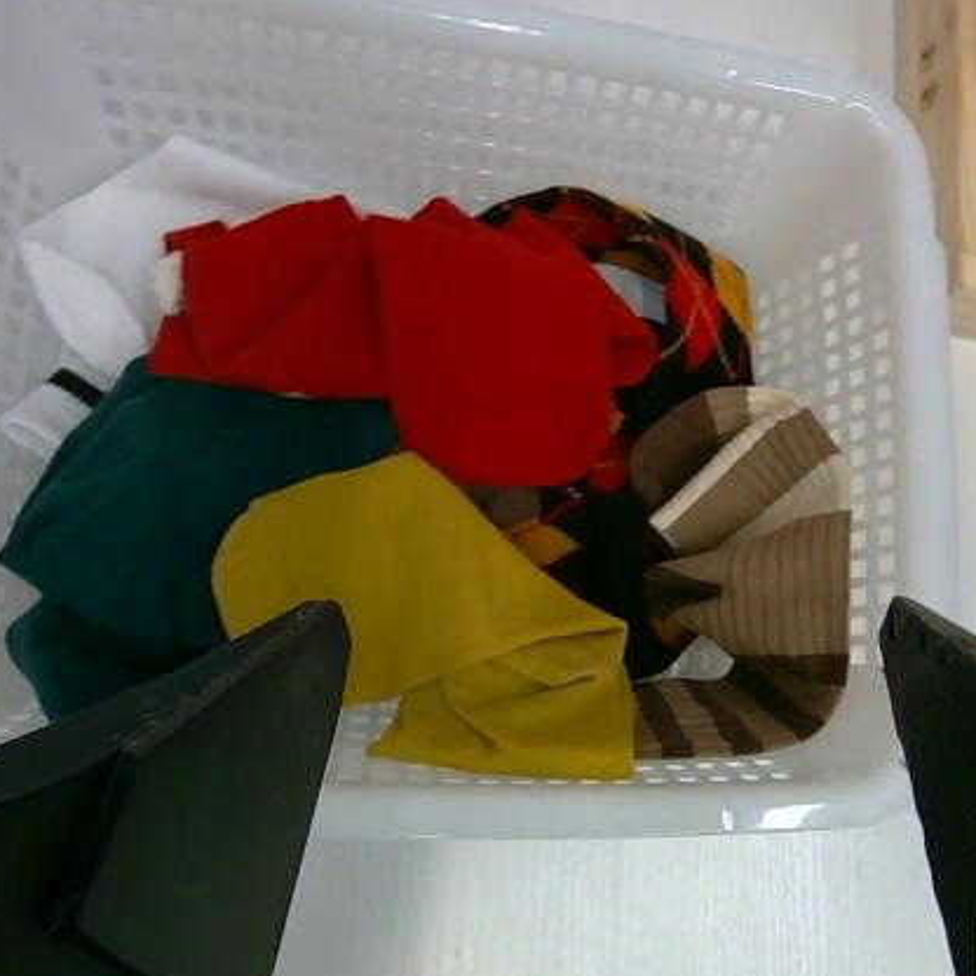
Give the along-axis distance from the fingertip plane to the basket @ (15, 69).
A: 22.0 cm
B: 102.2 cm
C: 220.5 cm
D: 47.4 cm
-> A: 22.0 cm
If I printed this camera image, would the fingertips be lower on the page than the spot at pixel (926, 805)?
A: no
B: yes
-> A: no
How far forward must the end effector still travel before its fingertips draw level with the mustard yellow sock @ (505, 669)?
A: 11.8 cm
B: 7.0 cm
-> B: 7.0 cm
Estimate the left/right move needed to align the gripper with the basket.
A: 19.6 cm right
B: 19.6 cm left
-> B: 19.6 cm left
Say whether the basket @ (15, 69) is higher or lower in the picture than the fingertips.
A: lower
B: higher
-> B: higher
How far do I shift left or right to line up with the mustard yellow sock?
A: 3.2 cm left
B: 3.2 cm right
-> A: 3.2 cm left
